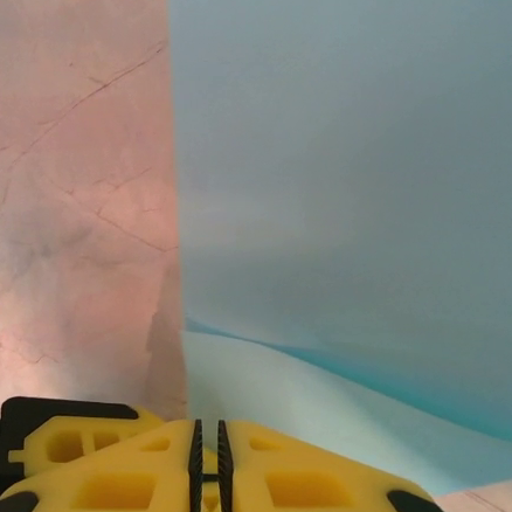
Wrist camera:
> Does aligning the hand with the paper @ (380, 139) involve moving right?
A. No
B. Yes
B
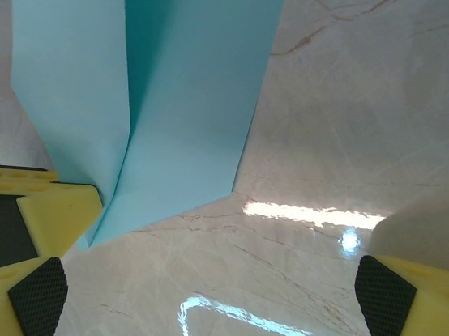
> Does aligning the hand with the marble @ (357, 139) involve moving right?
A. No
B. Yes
B
